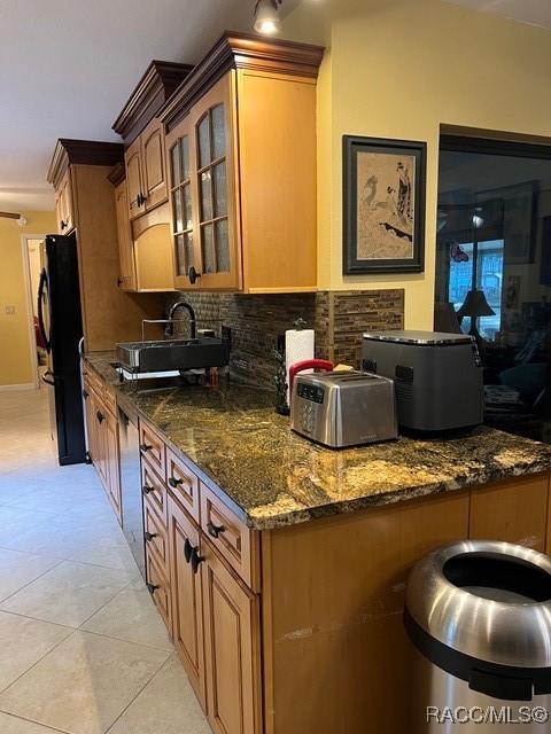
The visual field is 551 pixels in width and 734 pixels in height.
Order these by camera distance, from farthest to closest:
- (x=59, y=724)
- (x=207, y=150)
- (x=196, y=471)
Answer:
1. (x=207, y=150)
2. (x=59, y=724)
3. (x=196, y=471)

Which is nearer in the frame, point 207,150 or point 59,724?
point 59,724

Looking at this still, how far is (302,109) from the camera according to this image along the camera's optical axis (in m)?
1.97

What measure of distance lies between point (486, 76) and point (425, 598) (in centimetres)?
195

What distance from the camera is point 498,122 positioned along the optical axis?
2176 mm

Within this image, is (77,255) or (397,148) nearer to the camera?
(397,148)

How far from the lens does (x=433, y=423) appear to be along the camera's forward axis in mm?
1595

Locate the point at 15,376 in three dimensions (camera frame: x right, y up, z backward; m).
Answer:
(-3.52, -0.13, -7.39)

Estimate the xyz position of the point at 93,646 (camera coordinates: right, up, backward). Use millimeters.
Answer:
(-711, -1092, -2131)

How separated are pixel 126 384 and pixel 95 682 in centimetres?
132

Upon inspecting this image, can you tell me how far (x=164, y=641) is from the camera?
2.14 m

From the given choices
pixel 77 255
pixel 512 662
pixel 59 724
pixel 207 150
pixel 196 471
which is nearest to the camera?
pixel 512 662

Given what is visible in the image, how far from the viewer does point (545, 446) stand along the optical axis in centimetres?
156

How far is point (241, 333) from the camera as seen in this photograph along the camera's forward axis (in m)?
2.83

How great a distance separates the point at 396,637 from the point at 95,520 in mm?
2341

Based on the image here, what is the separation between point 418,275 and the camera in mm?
2164

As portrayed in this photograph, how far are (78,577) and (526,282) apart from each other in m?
2.53

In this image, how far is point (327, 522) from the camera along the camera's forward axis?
4.06 feet

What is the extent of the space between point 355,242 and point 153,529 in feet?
4.44

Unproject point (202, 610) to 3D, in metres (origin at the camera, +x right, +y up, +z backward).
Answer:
(-0.21, -0.70, -1.57)

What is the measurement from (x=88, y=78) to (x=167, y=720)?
279 centimetres

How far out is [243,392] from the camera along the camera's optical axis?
2.50 metres
